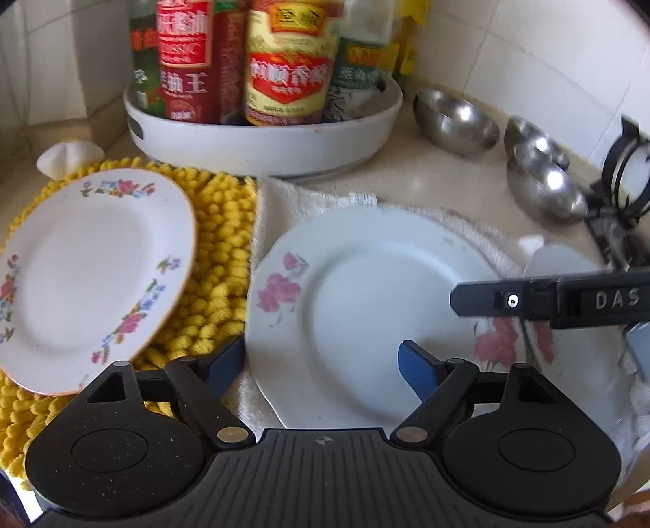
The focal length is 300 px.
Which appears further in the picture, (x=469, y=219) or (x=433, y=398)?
(x=469, y=219)

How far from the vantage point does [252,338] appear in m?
0.144

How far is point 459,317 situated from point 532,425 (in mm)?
122

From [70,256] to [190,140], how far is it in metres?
0.119

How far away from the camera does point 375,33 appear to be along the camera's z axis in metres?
0.183

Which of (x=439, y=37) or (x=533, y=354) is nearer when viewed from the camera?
(x=533, y=354)

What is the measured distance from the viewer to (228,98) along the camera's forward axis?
0.602 feet

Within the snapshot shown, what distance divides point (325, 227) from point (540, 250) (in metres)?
0.204

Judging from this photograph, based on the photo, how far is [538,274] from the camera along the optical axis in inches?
8.21

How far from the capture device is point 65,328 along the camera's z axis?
0.128m

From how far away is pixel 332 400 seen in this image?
0.135m

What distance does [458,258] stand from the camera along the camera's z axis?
0.189m

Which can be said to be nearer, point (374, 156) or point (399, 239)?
point (399, 239)

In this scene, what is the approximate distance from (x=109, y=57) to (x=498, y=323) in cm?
43.7

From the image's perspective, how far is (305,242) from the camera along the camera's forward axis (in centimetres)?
18.1

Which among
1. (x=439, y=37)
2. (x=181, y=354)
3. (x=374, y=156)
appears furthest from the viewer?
(x=439, y=37)

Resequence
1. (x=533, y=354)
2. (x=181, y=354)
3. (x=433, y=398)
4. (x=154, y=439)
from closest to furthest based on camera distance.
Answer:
(x=154, y=439) → (x=433, y=398) → (x=181, y=354) → (x=533, y=354)

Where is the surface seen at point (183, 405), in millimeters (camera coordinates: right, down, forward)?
(-38, 36, 72)

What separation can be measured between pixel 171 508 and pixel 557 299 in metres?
0.136

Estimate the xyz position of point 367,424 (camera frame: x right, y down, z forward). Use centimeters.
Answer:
(2.1, 7.1, 13.1)

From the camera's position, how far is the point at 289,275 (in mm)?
171

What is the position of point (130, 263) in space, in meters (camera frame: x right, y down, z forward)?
(-0.117, -0.007, 0.159)

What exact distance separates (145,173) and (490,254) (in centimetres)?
27.4
